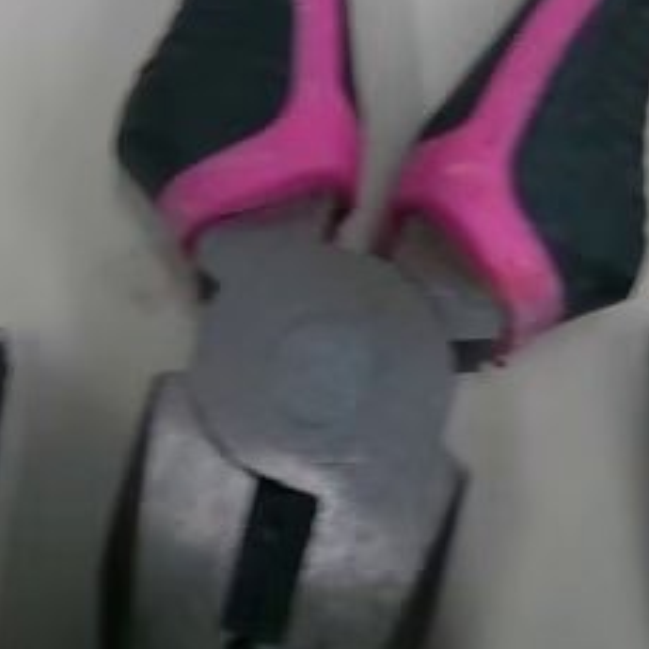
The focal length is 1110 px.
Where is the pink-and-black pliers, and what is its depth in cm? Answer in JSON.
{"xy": [297, 481], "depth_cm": 7.8}
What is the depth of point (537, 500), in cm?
9.4
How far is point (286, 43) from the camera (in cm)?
9.4
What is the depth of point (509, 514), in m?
0.093
